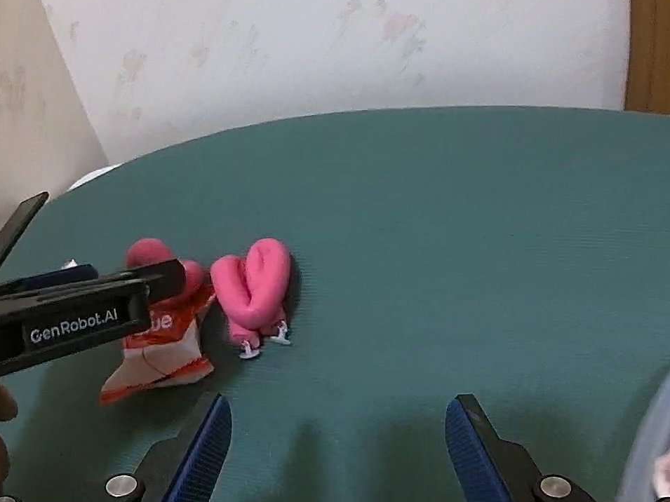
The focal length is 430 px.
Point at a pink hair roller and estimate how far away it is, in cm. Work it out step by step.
Position in the image: (250, 285)
Opposite edges: (246, 255), (273, 341)
Size in pixels = sqrt((273 - 246)^2 + (341 - 255)^2) = 90 px
True size ≈ 5.1 cm
Depth = focal length * true size / size in pixels = 430 * 5.1 / 90 = 24.4 cm
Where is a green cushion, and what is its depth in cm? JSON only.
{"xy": [538, 263], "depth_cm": 20.8}
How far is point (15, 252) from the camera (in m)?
0.395
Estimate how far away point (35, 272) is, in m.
0.344
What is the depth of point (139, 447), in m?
0.196
